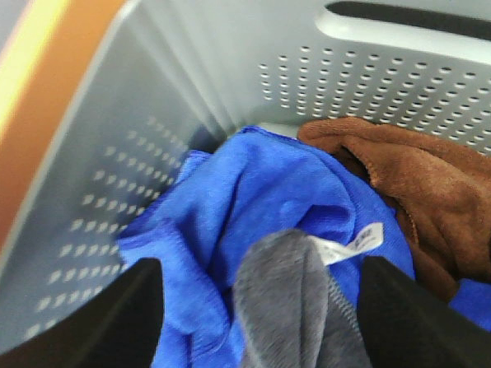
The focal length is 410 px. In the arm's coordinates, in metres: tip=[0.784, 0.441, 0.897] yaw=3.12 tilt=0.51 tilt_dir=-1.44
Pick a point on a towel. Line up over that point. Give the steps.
Towel: at (282, 309)
Going straight down, the gripper lands at: (265, 274)
Error right in the picture ≈ 0.006 m
Error up in the picture ≈ -0.013 m
Picture right, in the arm's axes = (cos(yaw), sin(yaw)) = (cos(3.12), sin(3.12)) = (-1.000, 0.022)
Picture up, in the arm's axes = (-sin(yaw), cos(yaw)) = (-0.022, -1.000)
Move = error right * picture right + error up * picture up = 0.006 * (-1.000, 0.022) + (-0.013) * (-0.022, -1.000) = (-0.006, 0.013) m
Goal = tip + move = (0.784, 0.441) + (-0.006, 0.013) = (0.778, 0.454) m
Length of the move = sqrt((-0.006)^2 + 0.013^2) = 0.014 m
Already lined up (within 0.02 m)? 0.014 < 0.02, so yes
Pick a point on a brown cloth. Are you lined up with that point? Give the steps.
Brown cloth: at (426, 181)
Going straight down, the gripper lands at: (265, 274)
Error right in the picture ≈ 0.090 m
Error up in the picture ≈ 0.048 m
Picture right, in the arm's axes = (cos(yaw), sin(yaw)) = (cos(3.12), sin(3.12)) = (-1.000, 0.022)
Picture up, in the arm's axes = (-sin(yaw), cos(yaw)) = (-0.022, -1.000)
Move = error right * picture right + error up * picture up = 0.090 * (-1.000, 0.022) + 0.048 * (-0.022, -1.000) = (-0.091, -0.046) m
Goal = tip + move = (0.784, 0.441) + (-0.091, -0.046) = (0.693, 0.395) m
Length of the move = sqrt((-0.091)^2 + (-0.046)^2) = 0.102 m
Lined up (within 0.02 m)? 0.102 >= 0.02, so no
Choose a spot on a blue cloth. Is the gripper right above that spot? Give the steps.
Blue cloth: at (261, 189)
Going straight down, the gripper lands at: (265, 274)
Error right in the picture ≈ -0.005 m
Error up in the picture ≈ 0.039 m
Picture right, in the arm's axes = (cos(yaw), sin(yaw)) = (cos(3.12), sin(3.12)) = (-1.000, 0.022)
Picture up, in the arm's axes = (-sin(yaw), cos(yaw)) = (-0.022, -1.000)
Move = error right * picture right + error up * picture up = -0.005 * (-1.000, 0.022) + 0.039 * (-0.022, -1.000) = (0.004, -0.039) m
Goal = tip + move = (0.784, 0.441) + (0.004, -0.039) = (0.788, 0.402) m
Length of the move = sqrt(0.004^2 + (-0.039)^2) = 0.039 m
Lined up (within 0.02 m)? 0.039 >= 0.02, so no
